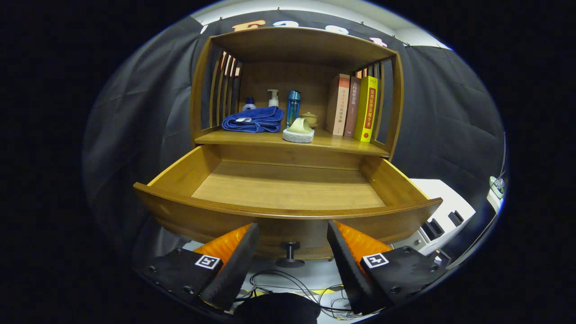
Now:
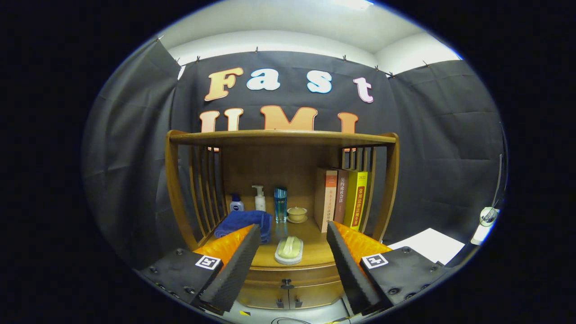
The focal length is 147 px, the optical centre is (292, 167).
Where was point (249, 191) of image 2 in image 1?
[264, 97]
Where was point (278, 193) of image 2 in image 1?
[292, 94]
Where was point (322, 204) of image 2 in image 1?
[335, 105]
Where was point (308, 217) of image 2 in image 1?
[319, 125]
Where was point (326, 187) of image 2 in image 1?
[339, 87]
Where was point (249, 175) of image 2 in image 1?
[266, 83]
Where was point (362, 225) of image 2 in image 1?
[374, 130]
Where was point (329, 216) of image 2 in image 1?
[341, 115]
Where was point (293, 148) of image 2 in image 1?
[310, 65]
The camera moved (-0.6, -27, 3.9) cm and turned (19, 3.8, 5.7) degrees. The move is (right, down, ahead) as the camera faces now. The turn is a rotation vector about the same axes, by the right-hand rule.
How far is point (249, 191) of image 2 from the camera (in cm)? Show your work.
Match in image 1: (264, 97)
Lens distortion: too large to triangulate
Depth by eye ~ 65.7 cm
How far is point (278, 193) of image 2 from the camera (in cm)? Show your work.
Match in image 1: (292, 94)
Lens distortion: too large to triangulate
Depth by eye ~ 60.5 cm
